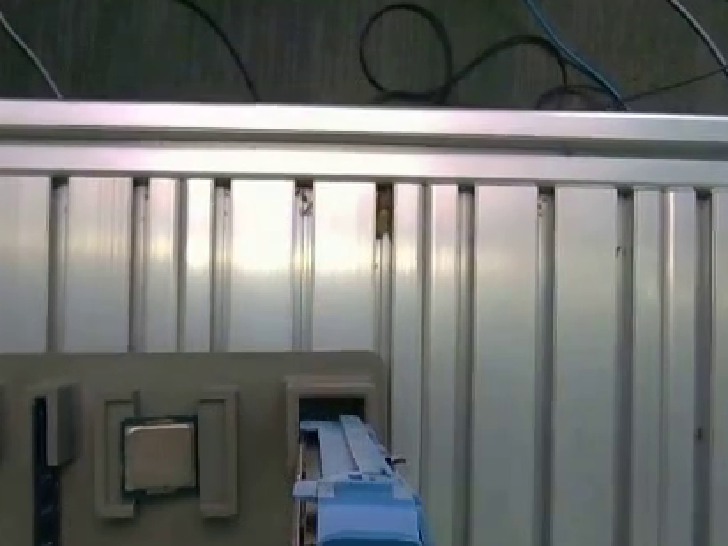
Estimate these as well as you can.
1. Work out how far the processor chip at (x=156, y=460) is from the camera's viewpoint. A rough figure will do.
about 12 inches
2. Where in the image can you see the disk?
not in view
